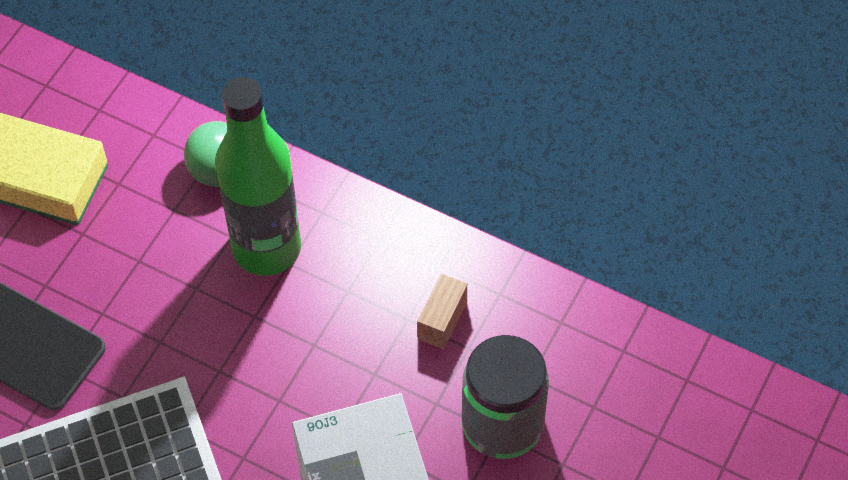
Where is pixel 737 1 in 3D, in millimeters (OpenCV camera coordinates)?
(458, -348, 2725)

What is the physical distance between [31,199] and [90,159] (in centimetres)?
6.1

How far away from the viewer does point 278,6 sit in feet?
8.949

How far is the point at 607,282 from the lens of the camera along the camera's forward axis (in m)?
2.493

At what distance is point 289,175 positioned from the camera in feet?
4.909

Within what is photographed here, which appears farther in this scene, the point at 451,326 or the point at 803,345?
the point at 803,345

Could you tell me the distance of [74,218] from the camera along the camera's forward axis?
1.609 meters

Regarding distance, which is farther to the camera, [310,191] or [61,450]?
[310,191]

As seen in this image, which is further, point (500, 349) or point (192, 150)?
point (192, 150)

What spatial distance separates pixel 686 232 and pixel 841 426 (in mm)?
1025

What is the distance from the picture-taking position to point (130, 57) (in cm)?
268.4

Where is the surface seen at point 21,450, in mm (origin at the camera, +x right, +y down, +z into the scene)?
(-323, 169, 1500)

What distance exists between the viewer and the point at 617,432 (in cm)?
151.8

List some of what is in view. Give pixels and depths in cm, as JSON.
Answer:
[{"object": "jar", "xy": [504, 396], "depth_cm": 142.5}]

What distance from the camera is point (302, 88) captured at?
265.5 cm

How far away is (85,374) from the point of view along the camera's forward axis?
5.057 ft

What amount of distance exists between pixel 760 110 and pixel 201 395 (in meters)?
1.311

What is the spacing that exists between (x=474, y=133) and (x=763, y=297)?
46.2cm
